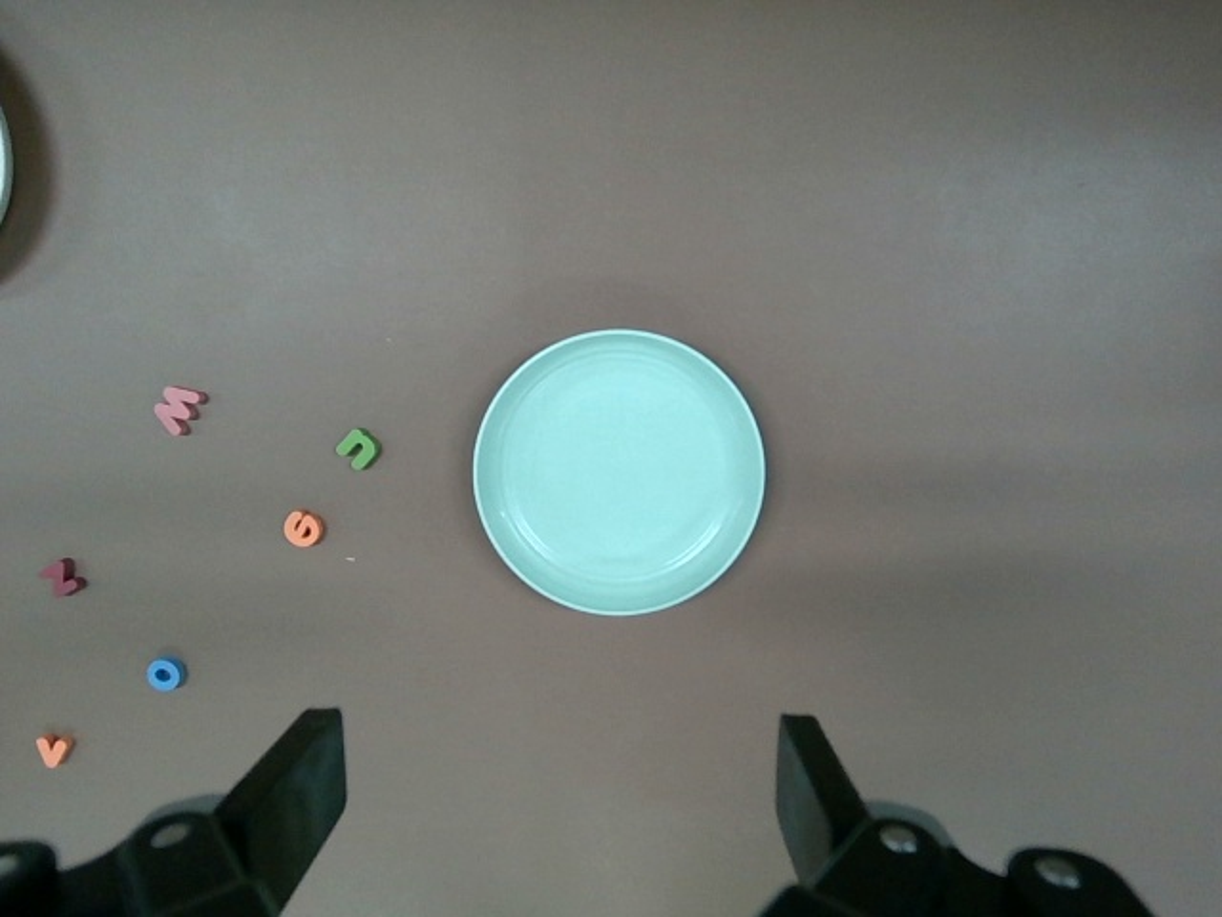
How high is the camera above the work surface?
20.4 inches
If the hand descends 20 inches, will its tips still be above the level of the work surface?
no
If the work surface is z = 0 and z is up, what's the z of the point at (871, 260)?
0.0 inches
